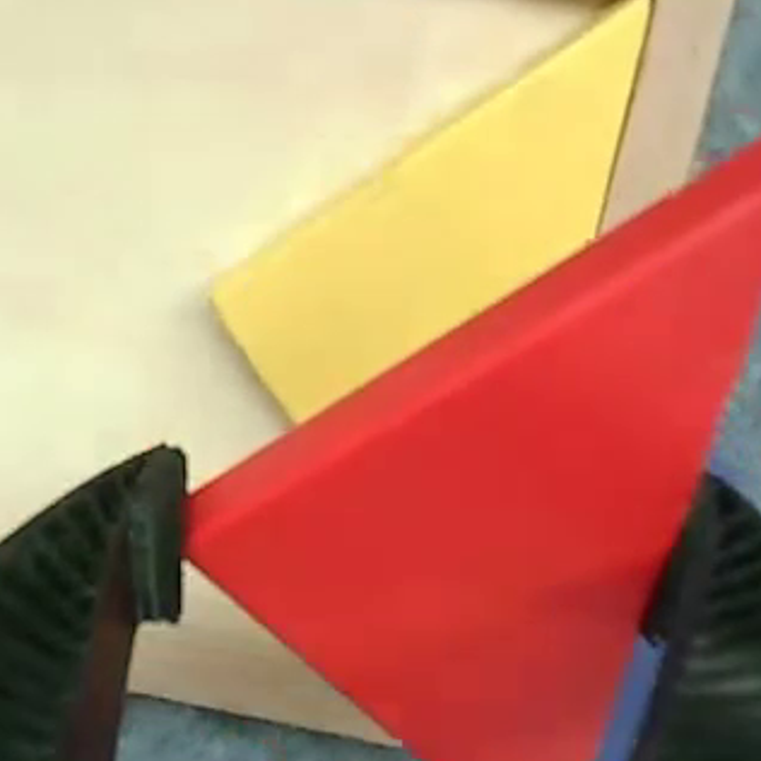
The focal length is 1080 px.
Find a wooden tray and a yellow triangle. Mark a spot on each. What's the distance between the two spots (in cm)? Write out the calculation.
Wooden tray: pixel (90, 37), depth ~ 15.1 cm
Yellow triangle: pixel (492, 198), depth ~ 14.3 cm
Offset across the image ~ 5.9 cm
Depth offset = 15.1 - 14.3 = 0.8 cm
Distance = sqrt(offset across the image**2 + depth offset**2) = sqrt(5.9**2 + 0.8**2) = 6.0 cm
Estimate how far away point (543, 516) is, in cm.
11.2
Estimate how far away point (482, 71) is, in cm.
14.7
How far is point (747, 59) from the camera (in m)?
0.145
